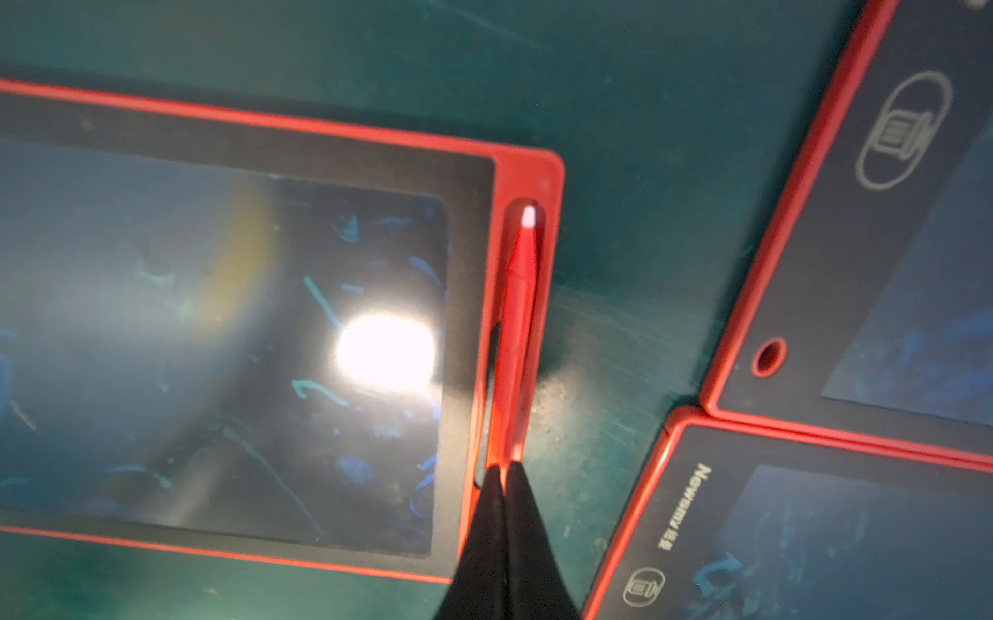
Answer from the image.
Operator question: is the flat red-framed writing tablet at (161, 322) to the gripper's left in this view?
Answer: yes
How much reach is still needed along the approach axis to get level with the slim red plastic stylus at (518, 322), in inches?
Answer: Still 0.4 in.
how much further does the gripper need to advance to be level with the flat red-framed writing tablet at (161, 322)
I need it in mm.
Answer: Approx. 21 mm.
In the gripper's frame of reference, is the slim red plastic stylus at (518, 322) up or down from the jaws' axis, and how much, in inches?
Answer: Shift 1.7 in up.
